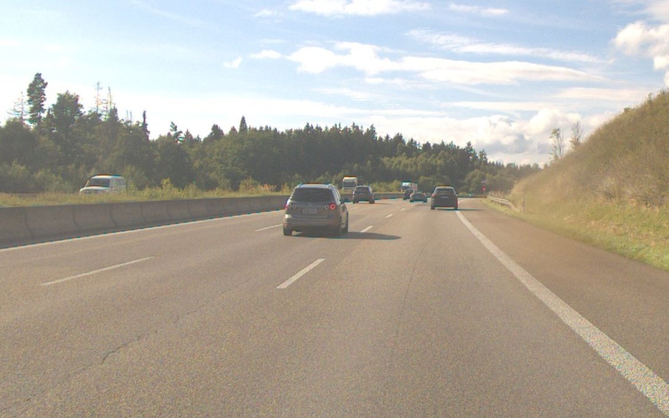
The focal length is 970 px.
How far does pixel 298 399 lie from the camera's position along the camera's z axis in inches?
281

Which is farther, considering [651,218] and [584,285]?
[651,218]

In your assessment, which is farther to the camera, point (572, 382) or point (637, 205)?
point (637, 205)

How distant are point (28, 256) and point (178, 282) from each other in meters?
6.75

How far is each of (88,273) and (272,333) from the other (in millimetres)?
7747

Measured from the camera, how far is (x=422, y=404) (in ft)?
22.4

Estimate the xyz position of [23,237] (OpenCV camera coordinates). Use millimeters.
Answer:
(-8026, 693, 26296)

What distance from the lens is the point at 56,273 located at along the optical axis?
17.3m

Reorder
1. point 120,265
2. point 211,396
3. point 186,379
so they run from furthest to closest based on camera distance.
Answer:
1. point 120,265
2. point 186,379
3. point 211,396

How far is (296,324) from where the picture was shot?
36.2ft

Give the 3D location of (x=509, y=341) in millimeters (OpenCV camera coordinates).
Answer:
(1727, 1255, 9549)

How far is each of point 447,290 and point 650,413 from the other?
794cm

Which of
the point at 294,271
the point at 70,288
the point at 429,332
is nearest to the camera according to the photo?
the point at 429,332

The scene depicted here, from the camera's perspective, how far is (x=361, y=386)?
7612mm

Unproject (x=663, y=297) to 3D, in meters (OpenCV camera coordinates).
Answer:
(4.71, 1.22, 13.56)

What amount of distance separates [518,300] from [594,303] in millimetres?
1085

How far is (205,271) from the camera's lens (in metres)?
17.6

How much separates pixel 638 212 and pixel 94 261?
23131mm

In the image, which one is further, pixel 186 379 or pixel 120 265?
pixel 120 265

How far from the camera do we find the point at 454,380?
7752 mm

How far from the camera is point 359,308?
41.0 feet

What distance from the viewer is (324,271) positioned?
17.6 m

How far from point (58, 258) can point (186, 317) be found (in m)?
9.64
